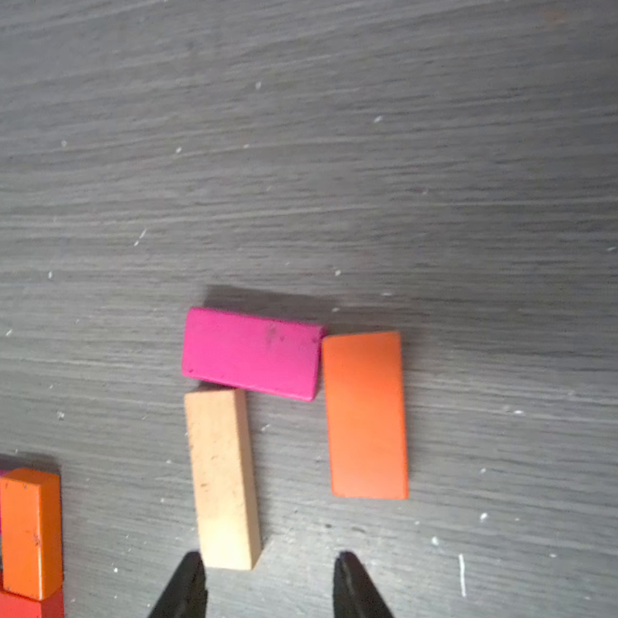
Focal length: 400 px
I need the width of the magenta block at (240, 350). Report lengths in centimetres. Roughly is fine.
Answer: Approximately 3cm.
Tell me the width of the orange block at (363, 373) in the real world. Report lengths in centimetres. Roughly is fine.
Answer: 3cm
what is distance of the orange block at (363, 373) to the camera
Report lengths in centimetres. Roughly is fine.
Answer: The orange block at (363, 373) sits about 15cm away.
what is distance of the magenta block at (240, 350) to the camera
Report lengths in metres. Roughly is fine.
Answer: Maybe 0.17m.
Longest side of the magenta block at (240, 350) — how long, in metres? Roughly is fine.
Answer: About 0.06m.
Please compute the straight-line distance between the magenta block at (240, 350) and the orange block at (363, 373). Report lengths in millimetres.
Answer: Best guess: 51mm.
